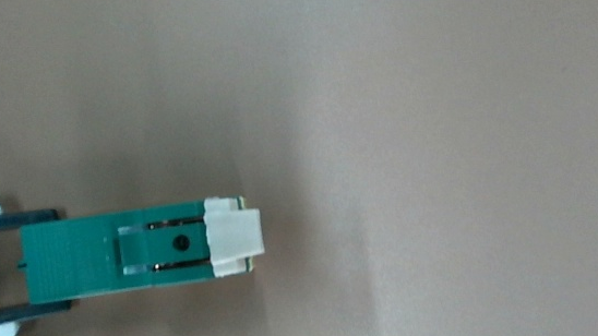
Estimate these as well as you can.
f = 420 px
Tell me the width of the switch in the real world. Roughly is fine. -> 42 mm
Distance of the switch from the lens? Roughly is fine. -> 226 mm
